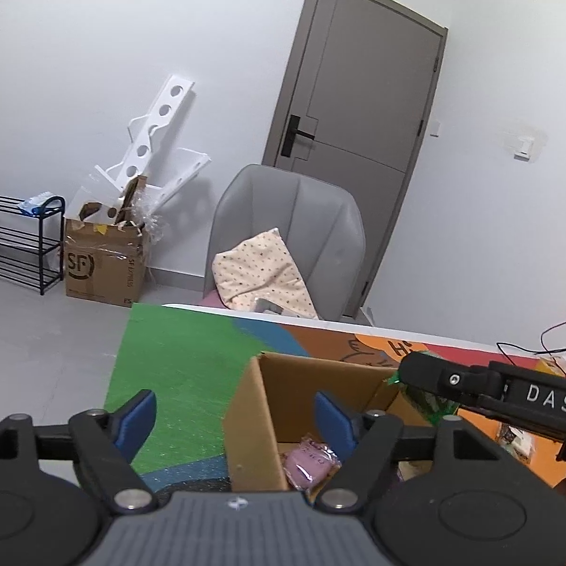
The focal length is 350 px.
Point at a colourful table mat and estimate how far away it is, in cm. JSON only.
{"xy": [184, 374], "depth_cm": 38.0}
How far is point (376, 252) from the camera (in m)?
2.062
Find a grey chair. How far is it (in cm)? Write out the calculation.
Location: (287, 242)
Edge pixels: (212, 224), (365, 258)
Span in the image = sqrt((365 - 212)**2 + (258 - 224)**2) = 157 px
Actual span ~ 46.6 cm
Depth = focal length * actual span / span in the image = 350 * 46.6 / 157 = 103.9 cm
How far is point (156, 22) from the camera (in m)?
1.314
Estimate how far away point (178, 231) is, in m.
1.907
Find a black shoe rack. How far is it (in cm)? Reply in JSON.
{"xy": [9, 237], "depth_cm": 179.4}
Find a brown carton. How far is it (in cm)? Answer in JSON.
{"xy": [103, 270], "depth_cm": 164.1}
